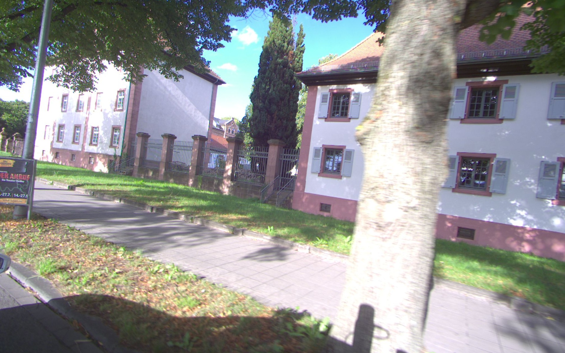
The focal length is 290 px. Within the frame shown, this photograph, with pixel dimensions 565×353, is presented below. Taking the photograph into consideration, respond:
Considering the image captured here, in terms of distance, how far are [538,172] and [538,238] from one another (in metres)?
2.41

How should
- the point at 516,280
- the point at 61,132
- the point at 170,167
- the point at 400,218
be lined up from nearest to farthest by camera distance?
the point at 400,218
the point at 516,280
the point at 170,167
the point at 61,132

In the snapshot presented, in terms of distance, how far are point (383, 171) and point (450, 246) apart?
8.02m

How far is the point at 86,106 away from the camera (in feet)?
97.9

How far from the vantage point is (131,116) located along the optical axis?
1008 inches

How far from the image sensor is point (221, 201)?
12.8 meters

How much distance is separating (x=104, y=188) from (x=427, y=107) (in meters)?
12.8

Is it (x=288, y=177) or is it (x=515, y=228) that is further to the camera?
(x=288, y=177)

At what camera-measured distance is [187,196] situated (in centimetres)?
1304

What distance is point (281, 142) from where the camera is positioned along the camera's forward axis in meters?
17.2

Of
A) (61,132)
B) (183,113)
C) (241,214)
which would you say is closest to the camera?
(241,214)

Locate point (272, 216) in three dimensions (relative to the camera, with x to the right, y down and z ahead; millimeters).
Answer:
(-394, 1032, 9639)

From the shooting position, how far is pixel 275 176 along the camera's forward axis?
682 inches

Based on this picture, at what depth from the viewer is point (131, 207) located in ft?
29.7

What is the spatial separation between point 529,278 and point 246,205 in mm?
9235

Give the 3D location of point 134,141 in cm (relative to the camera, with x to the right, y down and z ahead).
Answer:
(-1329, -366, 2592)

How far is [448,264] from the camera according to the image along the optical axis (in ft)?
19.3

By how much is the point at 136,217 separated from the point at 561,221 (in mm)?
14372

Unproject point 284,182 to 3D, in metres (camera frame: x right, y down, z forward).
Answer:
(0.02, -0.10, 19.41)

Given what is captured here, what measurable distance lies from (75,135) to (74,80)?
21637mm

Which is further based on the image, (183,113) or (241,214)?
(183,113)

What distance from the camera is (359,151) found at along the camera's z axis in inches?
581

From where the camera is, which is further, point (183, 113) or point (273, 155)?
point (183, 113)
